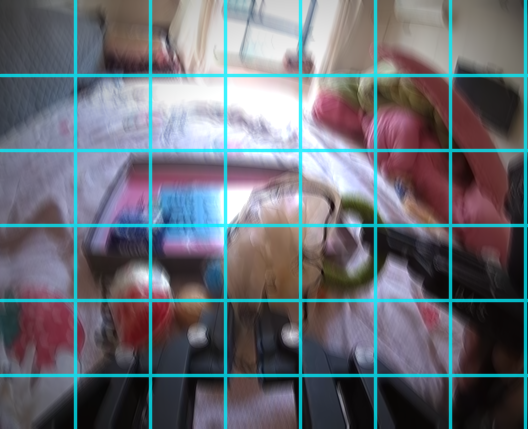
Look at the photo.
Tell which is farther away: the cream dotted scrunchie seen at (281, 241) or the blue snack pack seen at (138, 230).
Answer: The blue snack pack
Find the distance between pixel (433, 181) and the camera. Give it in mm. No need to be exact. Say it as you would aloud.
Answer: Five hundred fifty-six millimetres
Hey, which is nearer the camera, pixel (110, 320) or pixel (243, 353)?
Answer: Pixel (243, 353)
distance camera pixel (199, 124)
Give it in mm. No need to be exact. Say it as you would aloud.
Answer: Six hundred eleven millimetres
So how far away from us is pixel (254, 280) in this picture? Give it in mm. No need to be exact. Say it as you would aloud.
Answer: Ninety-two millimetres
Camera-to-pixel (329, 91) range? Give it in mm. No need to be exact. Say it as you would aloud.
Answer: Nine hundred ninety-nine millimetres
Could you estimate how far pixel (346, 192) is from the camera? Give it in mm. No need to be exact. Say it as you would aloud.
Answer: Four hundred eighty-one millimetres
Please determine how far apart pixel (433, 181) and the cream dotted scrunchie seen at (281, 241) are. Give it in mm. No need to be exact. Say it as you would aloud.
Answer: Six hundred seventy-one millimetres
